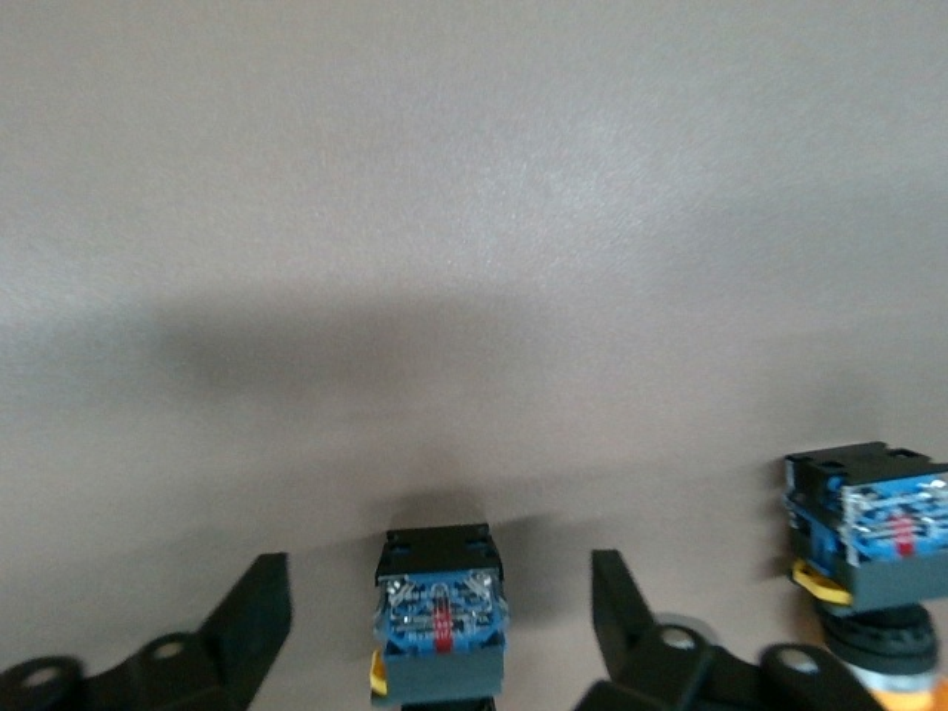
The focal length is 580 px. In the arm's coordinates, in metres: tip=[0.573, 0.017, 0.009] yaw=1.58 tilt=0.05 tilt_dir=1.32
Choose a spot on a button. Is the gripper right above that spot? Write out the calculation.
Button: pixel (440, 622)
Where the gripper would land: (439, 566)
Error right in the picture ≈ 0.000 m
Error up in the picture ≈ -0.008 m
Picture right, in the arm's axes = (cos(yaw), sin(yaw)) = (cos(1.58), sin(1.58)) = (-0.009, 1.000)
Picture up, in the arm's axes = (-sin(yaw), cos(yaw)) = (-1.000, -0.009)
Move = error right × picture right + error up × picture up = 0.000 × (-0.009, 1.000) + (-0.008) × (-1.000, -0.009) = (0.008, 0.000) m
New position = tip + move = (0.573, 0.017) + (0.008, 0.000) = (0.581, 0.017) m
Length of the move = √(0.008² + 0.000²) = 0.008 m
Lined up (within 0.02 m)? 0.008 < 0.02, so yes
